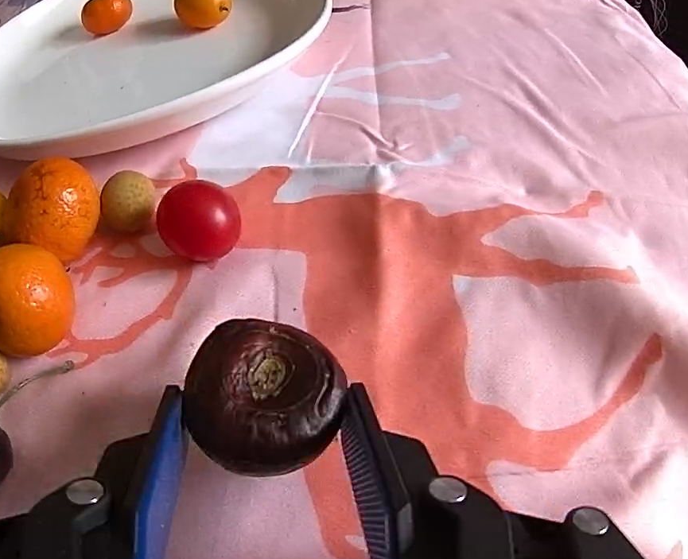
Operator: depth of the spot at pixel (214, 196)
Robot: approximately 0.169 metres
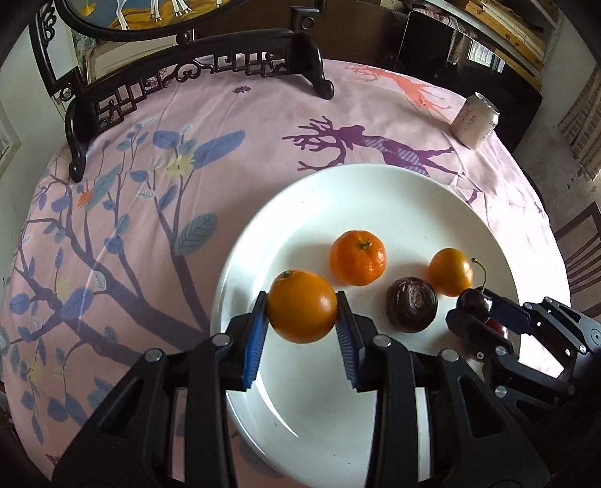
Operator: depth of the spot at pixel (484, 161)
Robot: approximately 0.277 metres
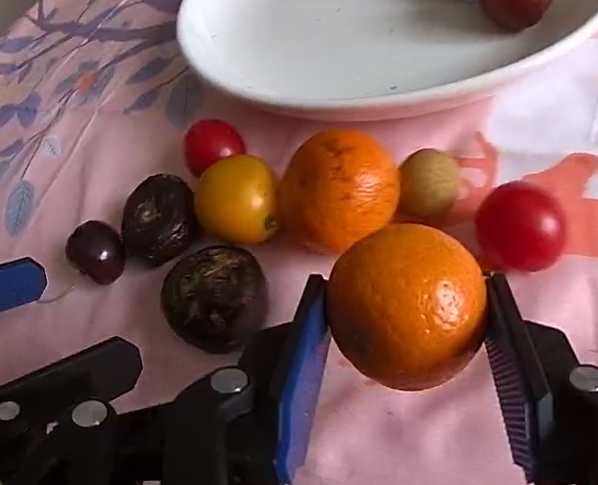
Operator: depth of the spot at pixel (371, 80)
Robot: approximately 0.221 metres
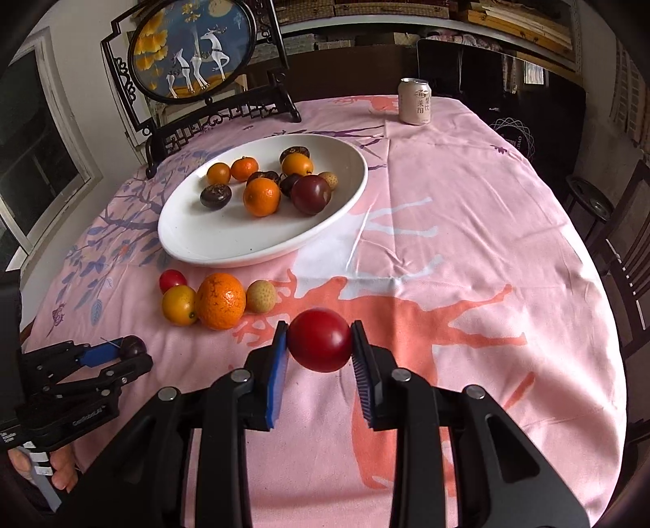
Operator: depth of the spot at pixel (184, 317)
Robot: approximately 0.180 metres
